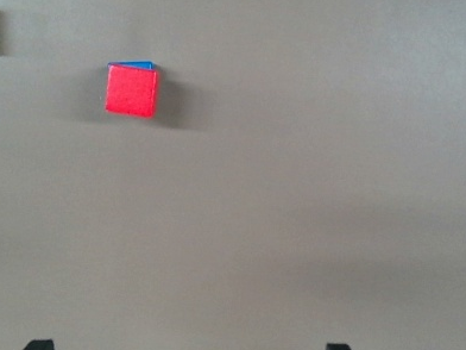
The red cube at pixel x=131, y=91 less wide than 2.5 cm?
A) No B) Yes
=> A
